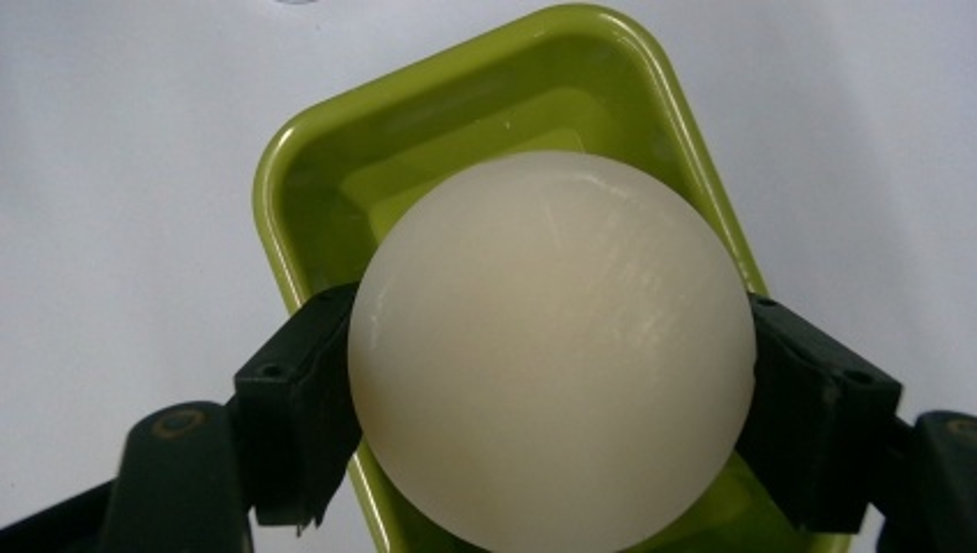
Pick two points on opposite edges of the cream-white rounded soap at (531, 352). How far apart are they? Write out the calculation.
Real span ~ 6.2 cm
Edge pixels: (349, 352), (754, 352)
Apparent span = 754 - 349 = 405 px
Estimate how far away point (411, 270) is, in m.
0.07
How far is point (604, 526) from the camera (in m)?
0.07
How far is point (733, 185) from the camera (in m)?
0.14
